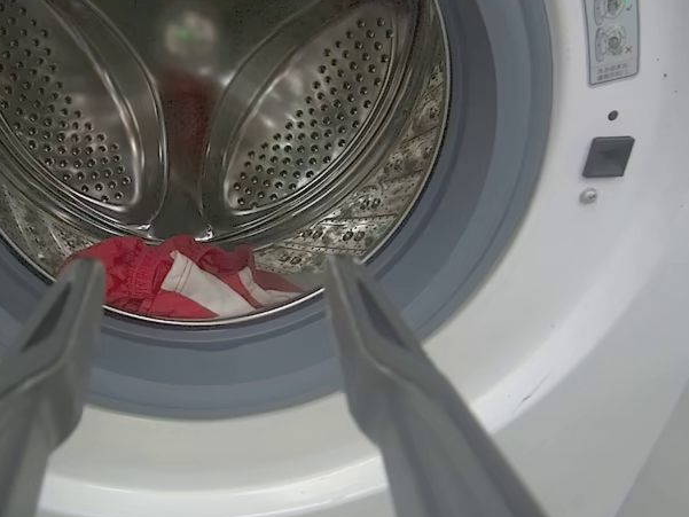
For the log: distance between pixel (628, 277) and pixel (247, 92)?
A. 84.2 centimeters B. 44.2 centimeters
B. 44.2 centimeters
Would you say pixel (247, 92) sits under 31 centimeters away from the camera?
A. Yes B. No
B. No
Can you tell me which is farther away, pixel (527, 389) or pixel (226, 96)?
A. pixel (226, 96) B. pixel (527, 389)
A. pixel (226, 96)
What's the camera's distance to pixel (628, 277)?
A. 35.8 centimeters B. 12.0 centimeters C. 20.7 centimeters
A. 35.8 centimeters
How much further from the camera does pixel (91, 21) appear to be than pixel (283, 515)?
A. 7.3 centimeters B. 14.9 centimeters
B. 14.9 centimeters
How far is pixel (283, 515) away from pixel (527, 389)?
A. 8.6 centimeters B. 4.1 centimeters C. 18.3 centimeters
C. 18.3 centimeters
Could you tell me how far apart pixel (91, 21) and pixel (470, 256) really are?
A. 46.1 centimeters B. 73.1 centimeters
A. 46.1 centimeters
